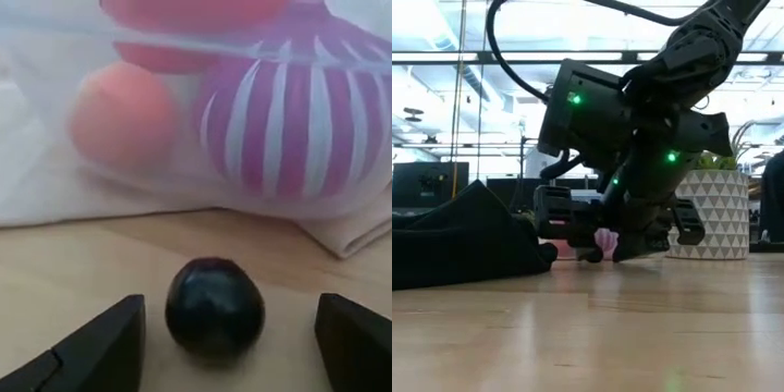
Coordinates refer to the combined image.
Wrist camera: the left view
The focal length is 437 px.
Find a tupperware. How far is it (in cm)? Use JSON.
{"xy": [242, 115], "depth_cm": 9.9}
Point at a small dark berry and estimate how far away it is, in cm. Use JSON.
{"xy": [215, 308], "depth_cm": 9.1}
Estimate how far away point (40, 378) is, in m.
0.06
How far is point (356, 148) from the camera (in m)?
0.10
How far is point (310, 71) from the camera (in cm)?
9.4
